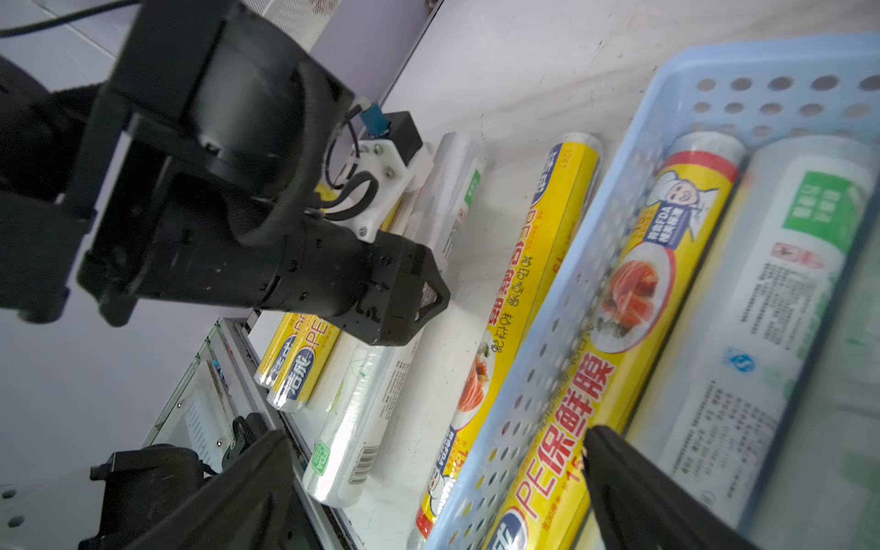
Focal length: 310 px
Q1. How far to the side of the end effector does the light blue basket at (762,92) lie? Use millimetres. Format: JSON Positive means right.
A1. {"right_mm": 173}

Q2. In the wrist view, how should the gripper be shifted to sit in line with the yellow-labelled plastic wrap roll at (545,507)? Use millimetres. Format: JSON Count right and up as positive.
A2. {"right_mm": 59, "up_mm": -94}

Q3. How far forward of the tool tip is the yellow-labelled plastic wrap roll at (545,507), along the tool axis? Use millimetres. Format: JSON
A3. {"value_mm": 33}

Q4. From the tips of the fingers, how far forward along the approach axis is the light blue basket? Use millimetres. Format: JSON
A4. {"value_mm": 124}

